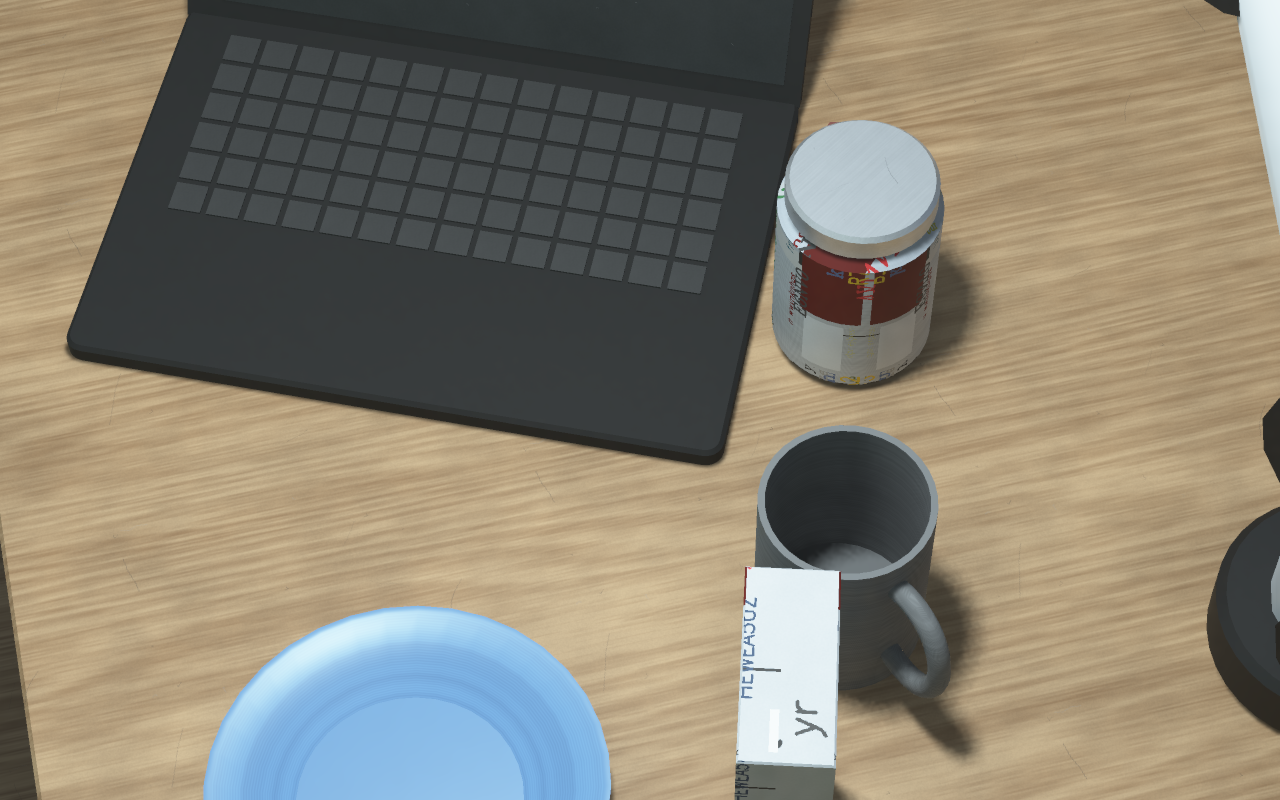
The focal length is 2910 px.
[request] How far away does the laptop at pixel (461, 210) sit from the point where this was shot, in meters? Roughly is fine.
[reply] 1.4
[request] Please compare the jar at pixel (856, 252) and the box at pixel (788, 685) and say which is nearer to the camera.
[reply] box
[request] Where along the depth axis is the mug at pixel (855, 528), counting from the camera, in meters? Roughly is fine.
[reply] 1.3
[request] distance camera the spot at (867, 478)
(Unit: meters) Roughly is fine.
[reply] 1.3
